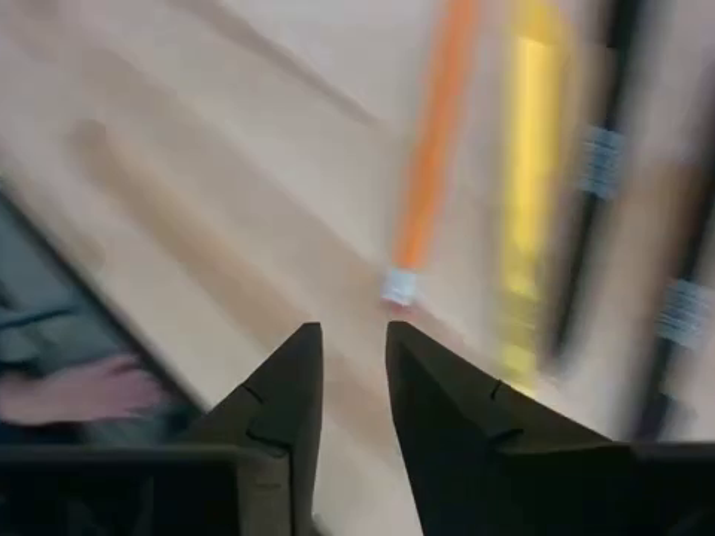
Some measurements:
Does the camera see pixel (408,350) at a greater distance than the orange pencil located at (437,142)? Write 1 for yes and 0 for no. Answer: 0
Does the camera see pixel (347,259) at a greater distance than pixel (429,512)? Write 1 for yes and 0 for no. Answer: 1
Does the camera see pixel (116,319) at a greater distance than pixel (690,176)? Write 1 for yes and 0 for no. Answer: 1
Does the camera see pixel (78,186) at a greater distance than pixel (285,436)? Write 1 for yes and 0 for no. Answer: 1
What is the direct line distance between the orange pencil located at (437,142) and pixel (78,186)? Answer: roughly 22 centimeters
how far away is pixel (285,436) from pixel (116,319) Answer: roughly 27 centimeters
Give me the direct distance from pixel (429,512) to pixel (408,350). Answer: Best guess: 3 centimeters.
